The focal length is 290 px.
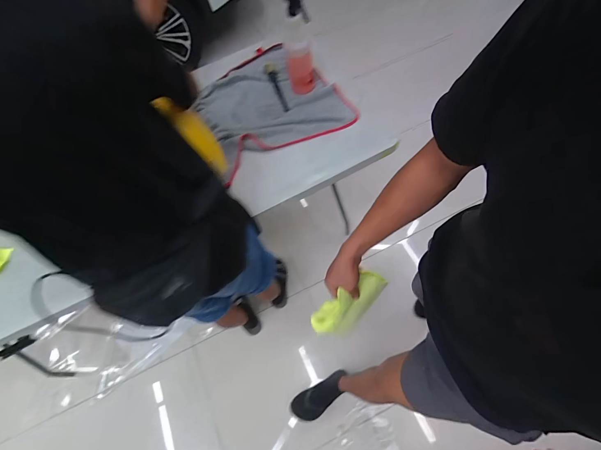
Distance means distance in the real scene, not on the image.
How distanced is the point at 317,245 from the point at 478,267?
1.090m

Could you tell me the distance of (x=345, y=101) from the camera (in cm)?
97.7

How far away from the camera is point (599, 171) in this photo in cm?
37.8

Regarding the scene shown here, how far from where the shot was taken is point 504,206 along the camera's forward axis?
17.08 inches

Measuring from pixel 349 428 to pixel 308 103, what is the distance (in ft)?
4.150

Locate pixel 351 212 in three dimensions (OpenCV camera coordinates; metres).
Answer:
(0.269, -0.068, 1.544)

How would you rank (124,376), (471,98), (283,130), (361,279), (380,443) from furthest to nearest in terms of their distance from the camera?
(124,376)
(380,443)
(283,130)
(361,279)
(471,98)

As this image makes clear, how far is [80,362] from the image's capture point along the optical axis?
1.398 metres

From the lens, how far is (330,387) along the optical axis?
123.3 cm

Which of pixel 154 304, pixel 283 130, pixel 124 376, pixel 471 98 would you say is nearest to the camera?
pixel 471 98

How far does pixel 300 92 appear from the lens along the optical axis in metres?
1.025

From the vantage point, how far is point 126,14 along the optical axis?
439mm

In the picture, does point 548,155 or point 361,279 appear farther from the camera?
point 361,279

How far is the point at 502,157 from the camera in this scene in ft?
1.346

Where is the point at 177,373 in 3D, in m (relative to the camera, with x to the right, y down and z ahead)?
(-1.037, 1.247, 2.465)

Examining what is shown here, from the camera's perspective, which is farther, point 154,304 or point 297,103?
point 297,103

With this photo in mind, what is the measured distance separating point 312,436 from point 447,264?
107.2 cm

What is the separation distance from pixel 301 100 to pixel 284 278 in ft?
2.767

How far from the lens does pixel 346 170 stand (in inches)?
34.98

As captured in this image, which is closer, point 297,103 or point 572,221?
point 572,221

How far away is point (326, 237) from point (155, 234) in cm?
108.0

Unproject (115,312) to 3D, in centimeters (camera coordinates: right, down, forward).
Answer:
(-34.8, 16.6, 55.3)

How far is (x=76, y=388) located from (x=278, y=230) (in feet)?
3.946
